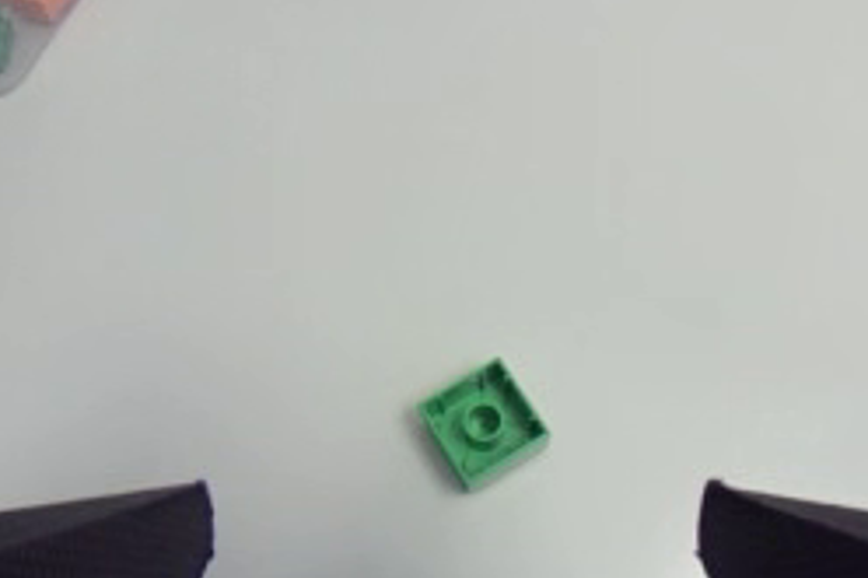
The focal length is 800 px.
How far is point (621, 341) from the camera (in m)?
0.288
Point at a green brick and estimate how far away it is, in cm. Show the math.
Pixel: (477, 415)
Endpoints: (443, 449), (526, 397)
Span in pixels = √((526 − 443)² + (449 − 397)²) = 98 px
True span ≈ 3.3 cm
Depth = focal length × true span ÷ span in pixels = 800 × 3.3 ÷ 98 = 26.9 cm
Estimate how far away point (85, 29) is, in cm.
36.9
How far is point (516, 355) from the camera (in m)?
0.288
